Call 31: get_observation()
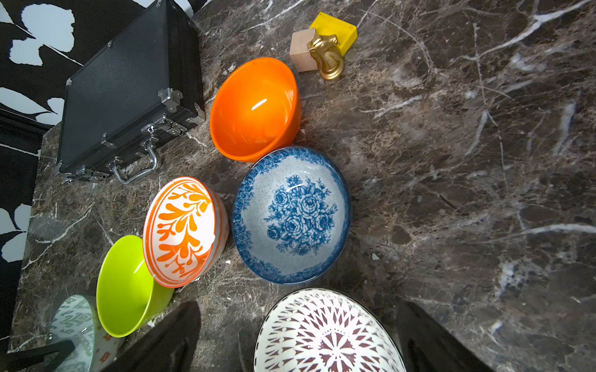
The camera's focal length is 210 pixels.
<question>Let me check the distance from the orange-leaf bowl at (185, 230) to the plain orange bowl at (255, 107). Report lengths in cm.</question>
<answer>17.7 cm</answer>
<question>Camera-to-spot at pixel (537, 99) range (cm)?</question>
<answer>17.6 cm</answer>
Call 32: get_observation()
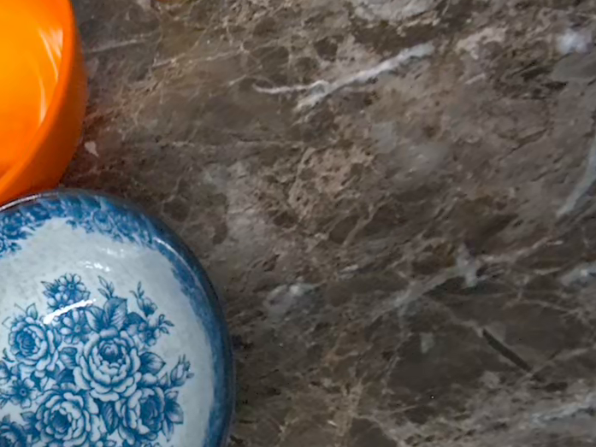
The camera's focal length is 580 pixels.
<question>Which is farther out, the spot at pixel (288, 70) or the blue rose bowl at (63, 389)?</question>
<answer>the spot at pixel (288, 70)</answer>
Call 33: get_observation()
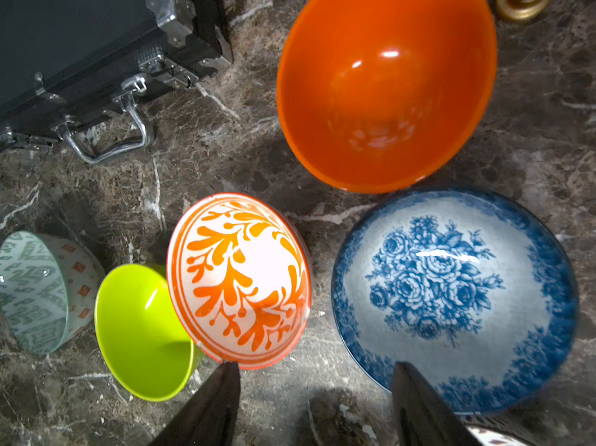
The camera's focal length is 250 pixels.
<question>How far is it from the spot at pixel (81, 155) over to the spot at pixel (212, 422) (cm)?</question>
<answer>31.9 cm</answer>
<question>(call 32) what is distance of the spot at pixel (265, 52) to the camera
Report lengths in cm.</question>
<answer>25.3 cm</answer>
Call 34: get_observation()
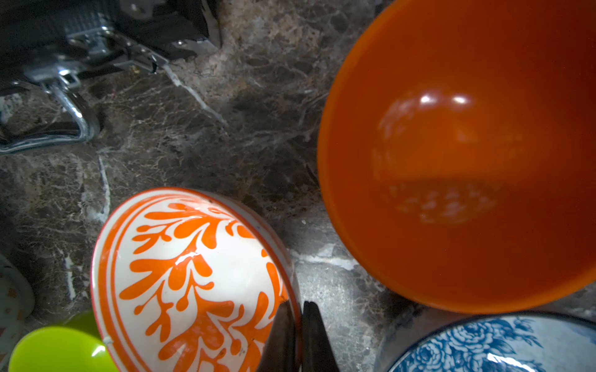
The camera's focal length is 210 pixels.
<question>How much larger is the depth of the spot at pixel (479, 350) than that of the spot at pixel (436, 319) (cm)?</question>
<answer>4.0 cm</answer>
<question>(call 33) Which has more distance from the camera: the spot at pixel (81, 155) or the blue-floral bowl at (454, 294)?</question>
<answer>the spot at pixel (81, 155)</answer>
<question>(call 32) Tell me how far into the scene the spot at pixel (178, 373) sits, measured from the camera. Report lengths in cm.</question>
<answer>19.5 cm</answer>
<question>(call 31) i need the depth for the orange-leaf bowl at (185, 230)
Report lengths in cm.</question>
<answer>27.9 cm</answer>
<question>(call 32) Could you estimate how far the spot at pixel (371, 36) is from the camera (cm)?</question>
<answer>25.1 cm</answer>
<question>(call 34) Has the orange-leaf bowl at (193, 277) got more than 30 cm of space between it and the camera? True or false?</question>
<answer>false</answer>
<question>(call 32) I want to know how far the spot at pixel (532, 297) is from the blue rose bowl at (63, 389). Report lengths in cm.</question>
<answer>15.9 cm</answer>
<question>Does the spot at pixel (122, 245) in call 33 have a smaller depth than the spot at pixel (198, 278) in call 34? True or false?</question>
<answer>false</answer>
